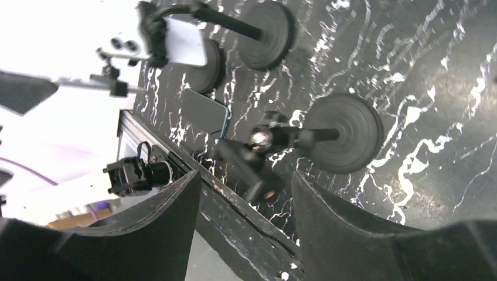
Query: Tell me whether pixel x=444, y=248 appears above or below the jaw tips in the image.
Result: below
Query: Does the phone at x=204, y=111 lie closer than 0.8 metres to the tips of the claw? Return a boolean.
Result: true
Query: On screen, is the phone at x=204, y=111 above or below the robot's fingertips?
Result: above
